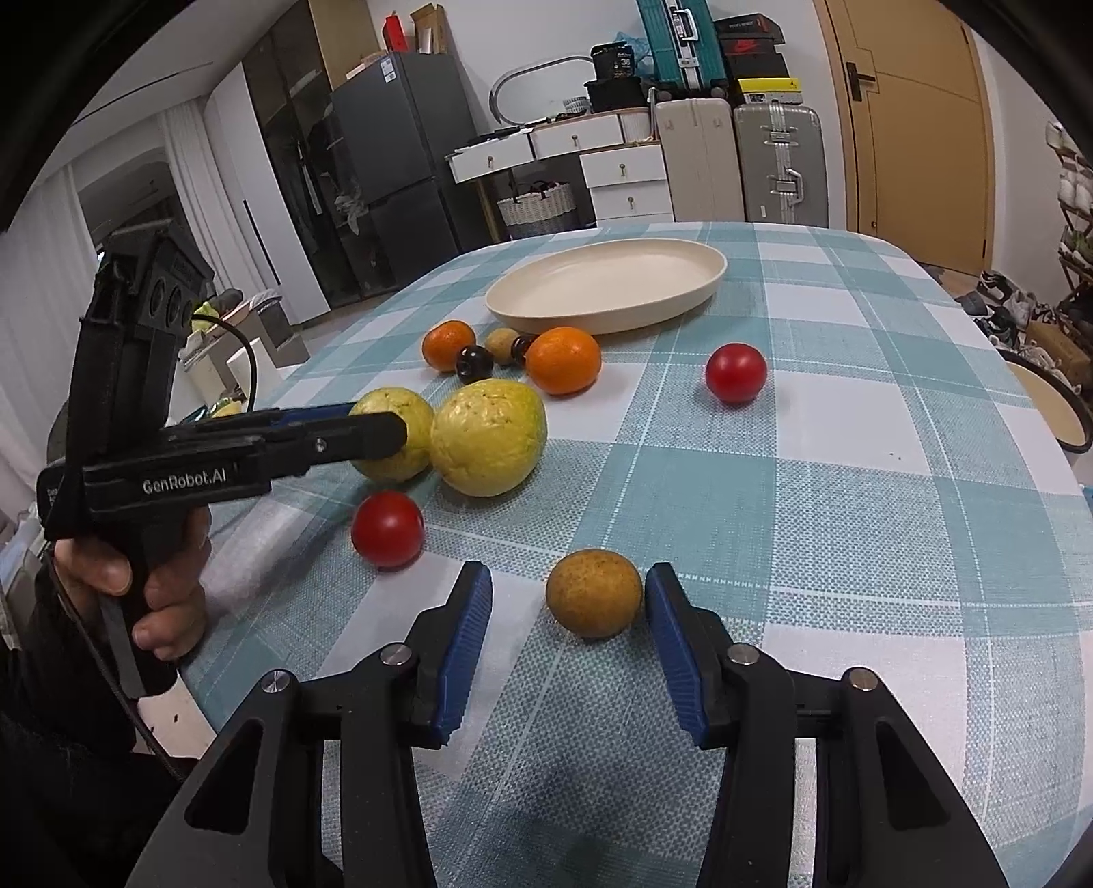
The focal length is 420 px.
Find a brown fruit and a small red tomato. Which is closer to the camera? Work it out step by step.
Brown fruit: at (593, 590), depth ≈ 10.8 cm
Small red tomato: at (389, 525), depth ≈ 15.3 cm
Compare the depths: 10.8 < 15.3
Closer: brown fruit
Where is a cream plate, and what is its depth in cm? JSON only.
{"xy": [616, 285], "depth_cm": 34.3}
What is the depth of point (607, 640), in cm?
12.6
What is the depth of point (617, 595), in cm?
10.8
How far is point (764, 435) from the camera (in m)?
0.176
